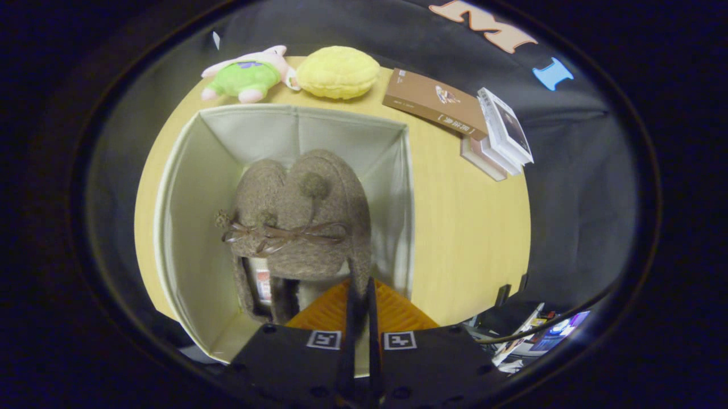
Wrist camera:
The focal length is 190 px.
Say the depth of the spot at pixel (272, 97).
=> ~278 mm
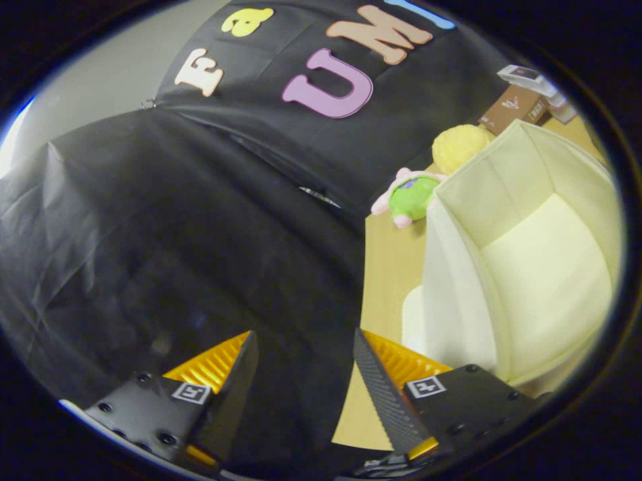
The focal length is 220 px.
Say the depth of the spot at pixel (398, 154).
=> ~787 mm
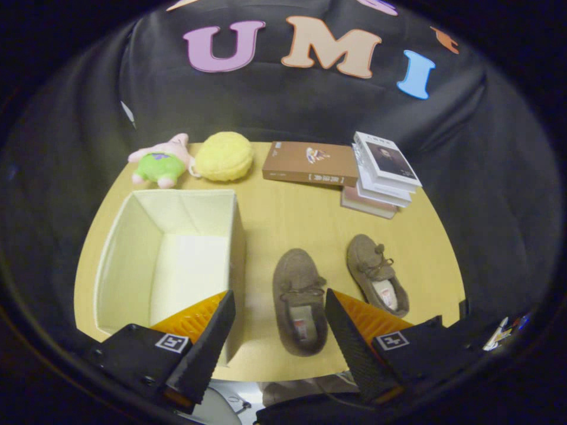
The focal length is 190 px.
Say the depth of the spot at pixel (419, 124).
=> ~662 mm
